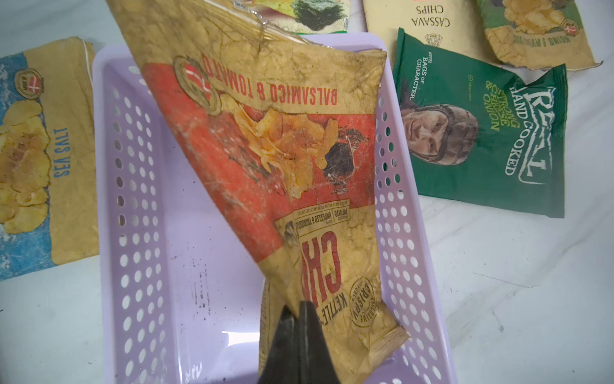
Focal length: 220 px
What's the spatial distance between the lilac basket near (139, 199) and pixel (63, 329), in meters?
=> approx 0.153 m
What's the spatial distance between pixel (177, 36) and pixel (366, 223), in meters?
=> approx 0.191 m
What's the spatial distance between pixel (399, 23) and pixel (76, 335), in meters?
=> approx 0.512 m
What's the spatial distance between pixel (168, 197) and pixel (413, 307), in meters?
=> approx 0.275 m
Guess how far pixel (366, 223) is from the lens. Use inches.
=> 8.3 in or so.
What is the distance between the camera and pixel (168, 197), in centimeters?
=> The depth is 23.6 cm.
